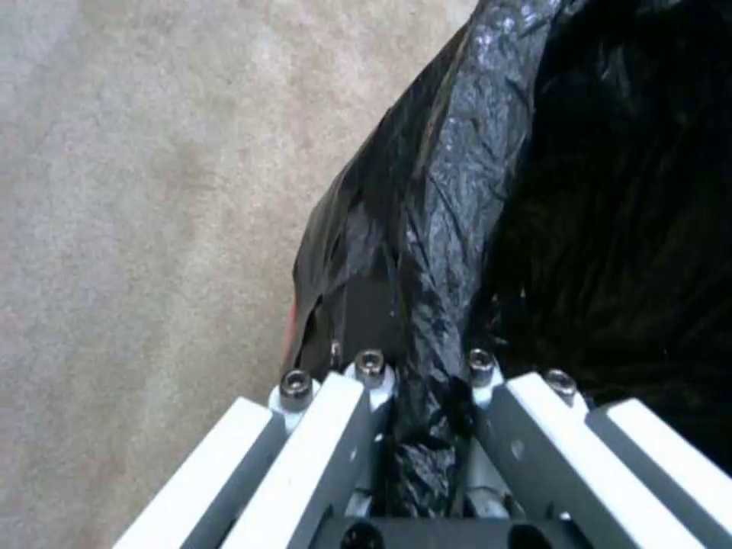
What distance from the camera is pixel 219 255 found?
421 mm

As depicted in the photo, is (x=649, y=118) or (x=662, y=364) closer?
(x=649, y=118)

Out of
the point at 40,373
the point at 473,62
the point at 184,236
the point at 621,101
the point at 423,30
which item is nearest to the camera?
the point at 473,62

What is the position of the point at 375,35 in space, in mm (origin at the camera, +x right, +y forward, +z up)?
(16, 714, 344)

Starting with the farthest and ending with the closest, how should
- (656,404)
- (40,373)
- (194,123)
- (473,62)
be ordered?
(194,123)
(40,373)
(656,404)
(473,62)

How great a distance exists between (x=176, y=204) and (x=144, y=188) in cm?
3.5

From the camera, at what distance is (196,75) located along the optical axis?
49.9 cm

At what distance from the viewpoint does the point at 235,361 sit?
1.267 feet

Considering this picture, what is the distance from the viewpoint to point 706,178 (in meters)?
0.173

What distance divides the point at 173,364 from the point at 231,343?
56mm

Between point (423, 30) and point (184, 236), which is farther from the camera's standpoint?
point (423, 30)

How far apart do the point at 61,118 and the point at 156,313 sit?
20.0 centimetres

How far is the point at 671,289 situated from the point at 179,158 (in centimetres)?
47.0

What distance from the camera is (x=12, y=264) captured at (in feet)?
1.096

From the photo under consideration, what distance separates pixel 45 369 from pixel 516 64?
0.396 metres

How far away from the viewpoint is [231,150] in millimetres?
479

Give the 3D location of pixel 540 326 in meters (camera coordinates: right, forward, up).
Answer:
(0.110, 0.237, -0.025)

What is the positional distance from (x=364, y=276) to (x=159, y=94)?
1.531 feet

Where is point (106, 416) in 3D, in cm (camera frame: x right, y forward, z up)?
(-22.8, 32.3, -9.3)

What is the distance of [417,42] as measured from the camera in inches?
30.36

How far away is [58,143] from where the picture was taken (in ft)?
1.276

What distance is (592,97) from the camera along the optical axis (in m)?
0.175

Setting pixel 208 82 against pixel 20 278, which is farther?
pixel 208 82
